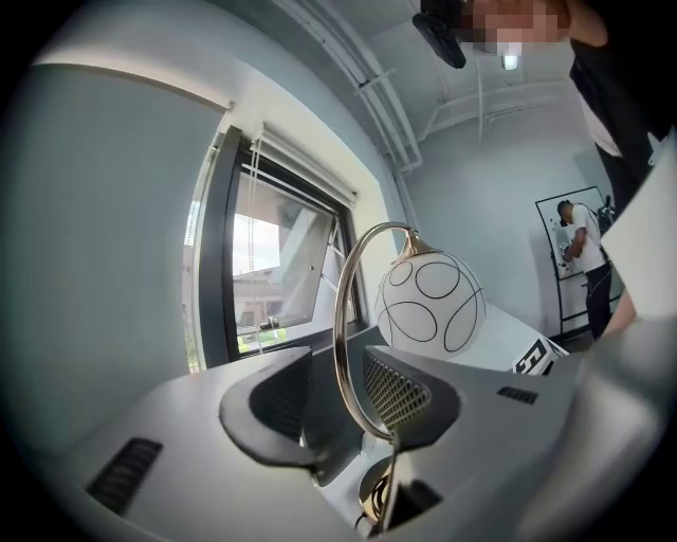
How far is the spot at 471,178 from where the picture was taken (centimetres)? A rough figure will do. 163 centimetres
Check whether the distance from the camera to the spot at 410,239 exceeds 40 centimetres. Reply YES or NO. NO
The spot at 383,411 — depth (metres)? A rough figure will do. 0.07 metres
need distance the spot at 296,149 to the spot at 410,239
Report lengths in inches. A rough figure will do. 29 inches
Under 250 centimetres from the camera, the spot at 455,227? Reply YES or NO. YES
